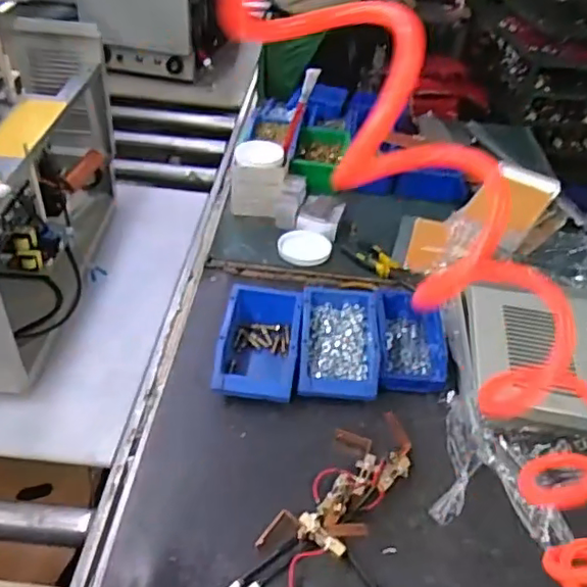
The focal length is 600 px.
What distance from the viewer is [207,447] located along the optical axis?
0.804 metres

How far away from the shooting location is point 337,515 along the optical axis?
0.707 metres

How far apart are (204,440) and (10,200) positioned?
1.600ft

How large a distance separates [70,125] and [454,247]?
79.3 cm

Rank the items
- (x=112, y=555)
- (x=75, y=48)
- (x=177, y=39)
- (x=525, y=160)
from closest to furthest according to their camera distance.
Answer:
(x=112, y=555) < (x=75, y=48) < (x=525, y=160) < (x=177, y=39)

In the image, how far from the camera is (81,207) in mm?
1158

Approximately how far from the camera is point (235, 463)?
0.791 meters

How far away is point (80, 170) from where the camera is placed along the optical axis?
1122 mm

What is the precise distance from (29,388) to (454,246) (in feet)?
2.284

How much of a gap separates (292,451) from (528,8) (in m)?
2.272

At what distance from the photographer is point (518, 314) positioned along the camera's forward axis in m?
0.906

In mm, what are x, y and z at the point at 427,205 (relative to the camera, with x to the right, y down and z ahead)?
(278, -183, 1248)

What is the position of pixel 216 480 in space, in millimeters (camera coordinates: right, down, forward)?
(-98, 240, 769)

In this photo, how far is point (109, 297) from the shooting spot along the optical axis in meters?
0.994

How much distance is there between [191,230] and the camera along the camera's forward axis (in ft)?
3.824

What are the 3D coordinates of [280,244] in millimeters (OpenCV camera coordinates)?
(-25, -91, 1114)

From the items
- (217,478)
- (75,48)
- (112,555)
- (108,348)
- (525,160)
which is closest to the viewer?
(112,555)

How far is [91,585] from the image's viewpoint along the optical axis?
0.660 meters

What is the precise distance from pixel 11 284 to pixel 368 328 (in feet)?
1.839

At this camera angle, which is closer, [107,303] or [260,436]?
[260,436]

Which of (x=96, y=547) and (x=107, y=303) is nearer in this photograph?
(x=96, y=547)

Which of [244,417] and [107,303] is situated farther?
[107,303]

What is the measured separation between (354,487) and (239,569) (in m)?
0.167
